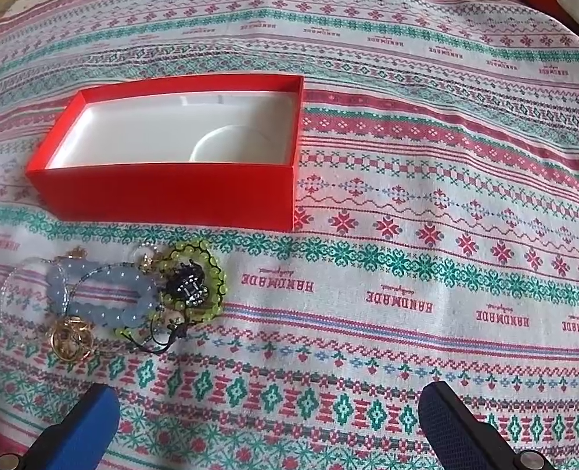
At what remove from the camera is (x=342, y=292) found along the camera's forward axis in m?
0.20

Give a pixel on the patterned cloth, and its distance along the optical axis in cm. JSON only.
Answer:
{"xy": [443, 281], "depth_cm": 20.6}

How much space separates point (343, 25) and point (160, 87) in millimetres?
249

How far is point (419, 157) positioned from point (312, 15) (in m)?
0.25

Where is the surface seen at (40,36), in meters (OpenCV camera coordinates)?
(-0.387, -0.340, 0.408)

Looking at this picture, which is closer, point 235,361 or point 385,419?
point 385,419

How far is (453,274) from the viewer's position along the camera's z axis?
21.0 centimetres

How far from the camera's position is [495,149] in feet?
0.89

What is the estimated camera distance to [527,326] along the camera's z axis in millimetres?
189

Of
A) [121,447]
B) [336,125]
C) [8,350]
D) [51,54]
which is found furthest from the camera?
[51,54]

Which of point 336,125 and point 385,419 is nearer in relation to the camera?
point 385,419

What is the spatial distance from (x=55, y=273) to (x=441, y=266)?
258 millimetres

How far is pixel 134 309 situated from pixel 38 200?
0.14 metres

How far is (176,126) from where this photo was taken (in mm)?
237

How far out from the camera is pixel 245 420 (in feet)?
0.51

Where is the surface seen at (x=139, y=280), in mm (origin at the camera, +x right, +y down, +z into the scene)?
(-94, 27, 209)

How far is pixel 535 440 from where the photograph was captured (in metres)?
0.15

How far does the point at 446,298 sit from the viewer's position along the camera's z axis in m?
0.20
